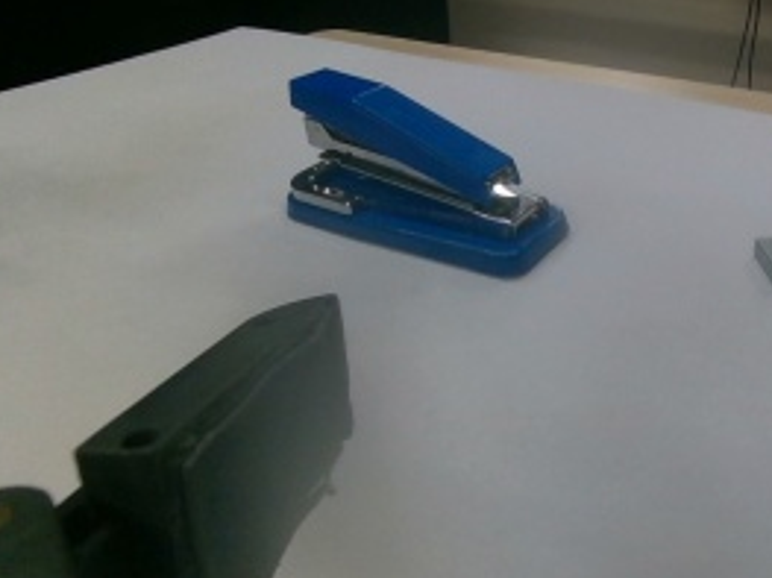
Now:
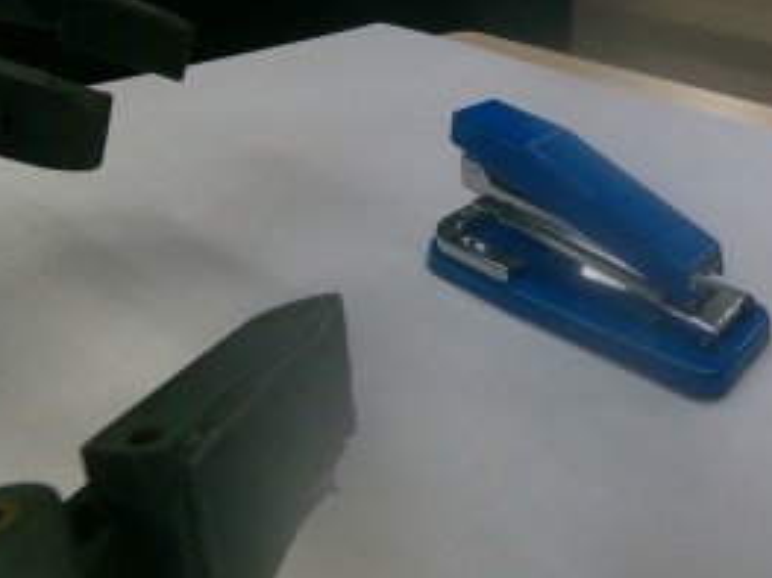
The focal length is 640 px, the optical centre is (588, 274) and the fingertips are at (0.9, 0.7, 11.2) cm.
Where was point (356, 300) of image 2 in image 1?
[224, 248]
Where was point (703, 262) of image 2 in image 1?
[497, 173]
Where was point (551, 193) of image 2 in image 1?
[377, 137]
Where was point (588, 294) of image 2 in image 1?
[417, 214]
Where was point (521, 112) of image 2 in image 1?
[348, 77]
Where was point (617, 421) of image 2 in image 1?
[440, 300]
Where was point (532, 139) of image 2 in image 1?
[357, 94]
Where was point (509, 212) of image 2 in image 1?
[350, 160]
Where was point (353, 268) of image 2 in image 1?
[221, 226]
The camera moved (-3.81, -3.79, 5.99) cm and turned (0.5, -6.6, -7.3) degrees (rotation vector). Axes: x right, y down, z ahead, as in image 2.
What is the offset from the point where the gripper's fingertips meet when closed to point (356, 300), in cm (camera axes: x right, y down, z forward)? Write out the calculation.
Match in image 1: (224, 248)
Lens distortion: small
With the camera's turn undone = (224, 248) rotated by (-0.5, 6.6, 7.3) degrees = (321, 216)
Shift in y = 216 − 300 = -84 px
Pixels from centre = 216 − 274 = -58 px
Depth = (focal length × move down − pixels from centre × move ahead) ÷ shift = (640 × (-3.79) − (-58) × 5.99) ÷ (-84) = (-2425.6 − (-347.42)) ÷ (-84) = -2078.18 ÷ (-84) = 24.7 cm
Right of the camera = (x − centre x) × depth ÷ focal length = (356 − 588) × 24.7 ÷ 640 = -9.0 cm
Down from the camera = (y − centre y) × depth ÷ focal length = (300 − 274) × 24.7 ÷ 640 = 1.0 cm
Offset = (right, down, depth) − fingertips = (-9.0, 1.0, 24.7) − (0.9, 0.7, 11.2) = (-9.9, 0.3, 13.5) cm
If I closed now, would that point be between the fingertips? no
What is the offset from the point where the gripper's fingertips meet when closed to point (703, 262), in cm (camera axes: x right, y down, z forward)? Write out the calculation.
Match in image 1: (497, 173)
Lens distortion: small
With the camera's turn undone = (497, 173) rotated by (-0.5, 6.6, 7.3) degrees = (584, 174)
Shift in x = 584 − 703 = -119 px
Pixels from centre = 584 − 588 = -4 px
Depth = (focal length × move right − pixels from centre × move ahead) ÷ shift = (640 × (-3.81) − (-4) × 5.99) ÷ (-119) = (-2438.4 − (-23.96)) ÷ (-119) = -2414.44 ÷ (-119) = 20.3 cm
Right of the camera = (x − centre x) × depth ÷ focal length = (703 − 588) × 20.3 ÷ 640 = 3.6 cm
Down from the camera = (y − centre y) × depth ÷ focal length = (262 − 274) × 20.3 ÷ 640 = -0.4 cm
Offset = (right, down, depth) − fingertips = (3.6, -0.4, 20.3) − (0.9, 0.7, 11.2) = (2.7, -1.1, 9.1) cm
If I closed now, would that point be between the fingertips? no
